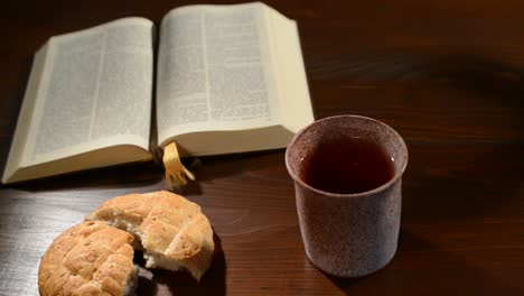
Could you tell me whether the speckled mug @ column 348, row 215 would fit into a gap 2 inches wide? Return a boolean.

False

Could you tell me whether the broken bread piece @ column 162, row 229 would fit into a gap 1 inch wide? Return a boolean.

False

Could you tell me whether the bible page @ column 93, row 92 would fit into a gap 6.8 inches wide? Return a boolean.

True

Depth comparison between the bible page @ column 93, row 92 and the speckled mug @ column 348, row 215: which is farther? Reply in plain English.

The bible page is further away.

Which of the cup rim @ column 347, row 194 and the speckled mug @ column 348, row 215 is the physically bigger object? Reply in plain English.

The speckled mug, in real size.

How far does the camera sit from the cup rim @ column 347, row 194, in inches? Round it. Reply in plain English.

Its depth is about 24 inches.

